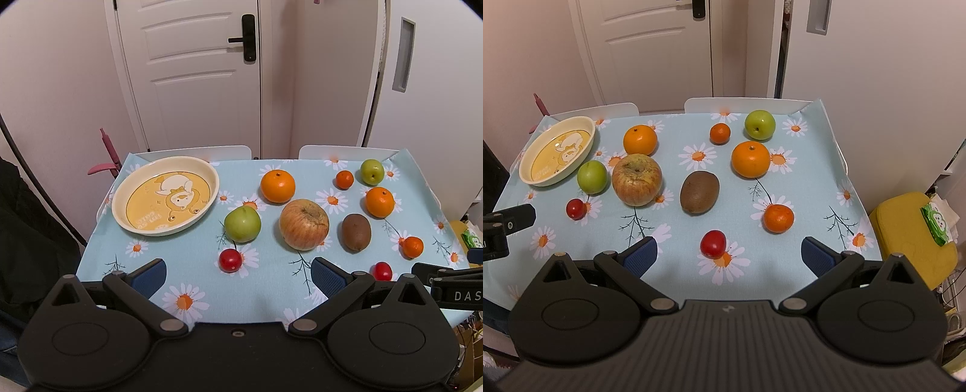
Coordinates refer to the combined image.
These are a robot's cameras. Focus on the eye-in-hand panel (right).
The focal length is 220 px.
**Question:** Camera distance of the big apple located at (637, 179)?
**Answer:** 27.1 cm

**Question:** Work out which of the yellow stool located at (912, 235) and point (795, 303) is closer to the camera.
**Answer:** point (795, 303)

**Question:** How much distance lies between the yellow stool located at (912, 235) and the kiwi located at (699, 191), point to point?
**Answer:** 81.2 cm

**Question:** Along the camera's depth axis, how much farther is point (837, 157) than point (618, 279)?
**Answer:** 26.0 cm

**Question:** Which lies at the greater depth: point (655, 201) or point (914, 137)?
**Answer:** point (914, 137)

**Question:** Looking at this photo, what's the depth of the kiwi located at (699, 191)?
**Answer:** 28.8 cm

